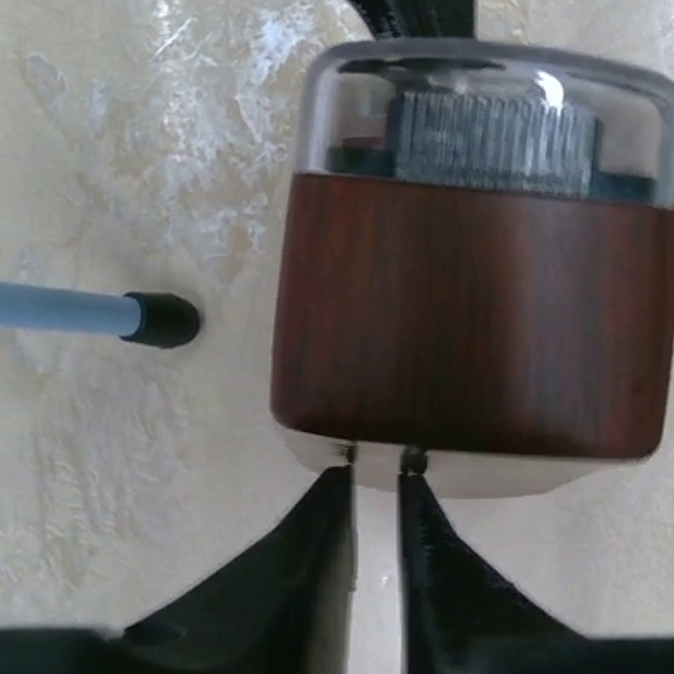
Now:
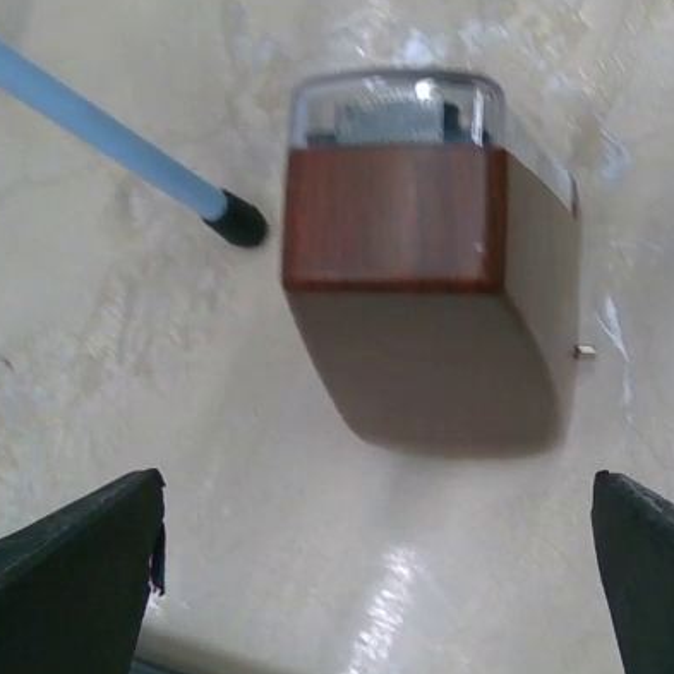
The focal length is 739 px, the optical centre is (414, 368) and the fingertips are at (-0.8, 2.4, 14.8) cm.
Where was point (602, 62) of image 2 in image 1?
out of view
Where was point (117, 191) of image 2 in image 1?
out of view
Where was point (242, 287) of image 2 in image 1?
[197, 388]
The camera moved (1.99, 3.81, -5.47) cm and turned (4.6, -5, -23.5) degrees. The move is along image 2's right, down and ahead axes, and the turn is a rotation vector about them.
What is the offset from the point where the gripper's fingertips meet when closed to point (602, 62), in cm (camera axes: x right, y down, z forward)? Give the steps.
Match in image 1: out of view, so can't triangulate
Estimated depth ≈ 32.1 cm
Right of the camera = (x − centre x) × depth / focal length = (602 − 414) × 32.1 / 739 = 8.2 cm
Down from the camera = (y − centre y) × depth / focal length = (62 − 368) × 32.1 / 739 = -13.3 cm
Offset = (right, down, depth) − fingertips = (8.2, -13.3, 32.1) − (-0.8, 2.4, 14.8) = (9.0, -15.7, 17.3) cm
Is that point where the fingertips would close? no
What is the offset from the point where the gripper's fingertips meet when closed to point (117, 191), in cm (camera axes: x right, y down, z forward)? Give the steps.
Match in image 1: out of view, so can't triangulate
Estimated depth ≈ 34.8 cm
Right of the camera = (x − centre x) × depth / focal length = (117 − 414) × 34.8 / 739 = -14.0 cm
Down from the camera = (y − centre y) × depth / focal length = (191 − 368) × 34.8 / 739 = -8.3 cm
Offset = (right, down, depth) − fingertips = (-14.0, -8.3, 34.8) − (-0.8, 2.4, 14.8) = (-13.2, -10.7, 20.0) cm
Is that point where the fingertips would close? no
